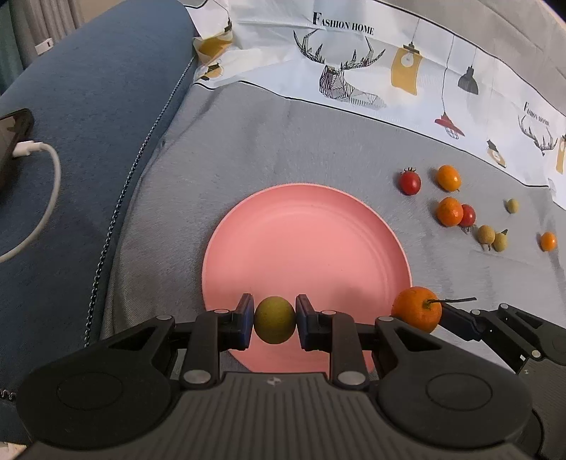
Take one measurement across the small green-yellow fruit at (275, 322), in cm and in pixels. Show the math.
Actual span ≈ 2.5 cm
Edges: (275, 296), (275, 344)
Span in pixels = 344 − 296 = 48 px
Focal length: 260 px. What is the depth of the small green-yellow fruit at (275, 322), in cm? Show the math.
Depth = focal length × actual span ÷ span in pixels = 260 × 2.5 ÷ 48 = 13.5 cm
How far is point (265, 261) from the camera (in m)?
0.248
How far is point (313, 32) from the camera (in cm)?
40.0
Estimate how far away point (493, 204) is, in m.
0.340
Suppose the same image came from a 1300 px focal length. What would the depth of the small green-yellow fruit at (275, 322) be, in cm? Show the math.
Depth = focal length × actual span ÷ span in pixels = 1300 × 2.5 ÷ 48 = 67.7 cm
